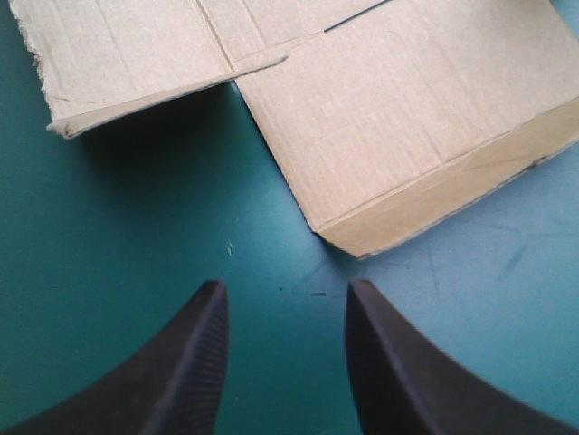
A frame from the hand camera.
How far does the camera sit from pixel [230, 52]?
It's about 25.9 cm away.

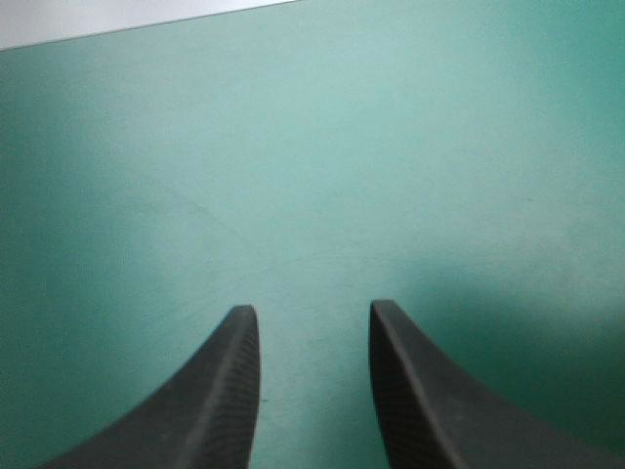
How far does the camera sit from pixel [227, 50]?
It's about 54.1 cm away.

